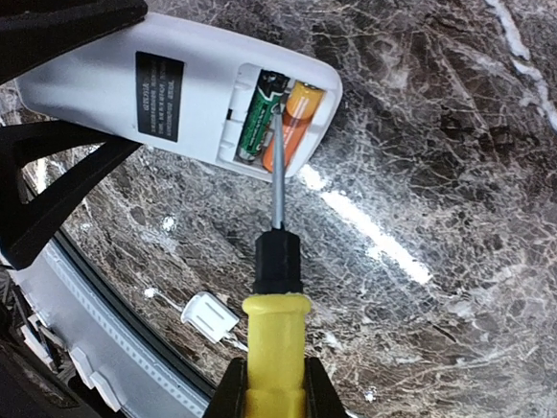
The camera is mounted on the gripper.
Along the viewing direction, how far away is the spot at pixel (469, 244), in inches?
4.9
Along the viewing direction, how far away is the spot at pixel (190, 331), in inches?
10.3
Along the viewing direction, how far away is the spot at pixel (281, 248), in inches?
3.5
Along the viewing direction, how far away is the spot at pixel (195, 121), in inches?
4.5
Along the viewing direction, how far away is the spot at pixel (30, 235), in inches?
3.8
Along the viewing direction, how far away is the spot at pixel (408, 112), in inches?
4.5
